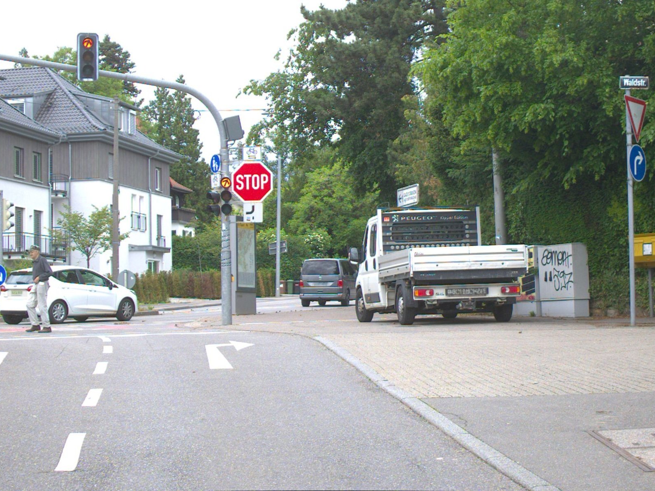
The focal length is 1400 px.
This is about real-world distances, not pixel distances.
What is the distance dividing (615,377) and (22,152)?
5965cm

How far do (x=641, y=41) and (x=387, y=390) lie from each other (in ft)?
44.3

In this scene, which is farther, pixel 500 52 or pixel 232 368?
pixel 500 52

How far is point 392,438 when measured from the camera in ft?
32.8

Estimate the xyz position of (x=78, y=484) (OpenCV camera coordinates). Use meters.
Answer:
(-1.45, 1.39, 8.18)

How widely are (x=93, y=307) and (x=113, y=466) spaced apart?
26.6 meters

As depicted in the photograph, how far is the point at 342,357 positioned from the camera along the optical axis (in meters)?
16.3

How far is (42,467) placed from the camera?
8.84 meters

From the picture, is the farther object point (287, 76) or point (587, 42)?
point (287, 76)

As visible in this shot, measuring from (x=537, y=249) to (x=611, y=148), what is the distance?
7.66 feet

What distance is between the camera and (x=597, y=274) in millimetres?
26821

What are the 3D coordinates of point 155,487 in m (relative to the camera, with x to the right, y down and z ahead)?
(-1.00, 1.40, 8.17)

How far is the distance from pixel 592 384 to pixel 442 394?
1491 mm

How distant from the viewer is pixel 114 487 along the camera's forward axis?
8.17 m

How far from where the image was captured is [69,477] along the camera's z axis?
27.8 feet

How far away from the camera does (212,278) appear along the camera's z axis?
257 feet

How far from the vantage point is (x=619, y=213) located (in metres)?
26.3

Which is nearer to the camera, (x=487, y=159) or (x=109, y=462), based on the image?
(x=109, y=462)

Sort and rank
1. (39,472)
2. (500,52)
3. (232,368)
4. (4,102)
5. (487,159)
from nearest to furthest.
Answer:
(39,472)
(232,368)
(500,52)
(487,159)
(4,102)

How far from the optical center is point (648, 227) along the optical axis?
2561 cm

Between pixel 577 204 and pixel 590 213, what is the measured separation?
0.36 meters

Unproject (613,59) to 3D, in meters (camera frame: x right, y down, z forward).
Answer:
(4.93, -3.18, 24.15)

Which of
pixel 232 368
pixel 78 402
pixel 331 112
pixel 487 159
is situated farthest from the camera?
pixel 331 112
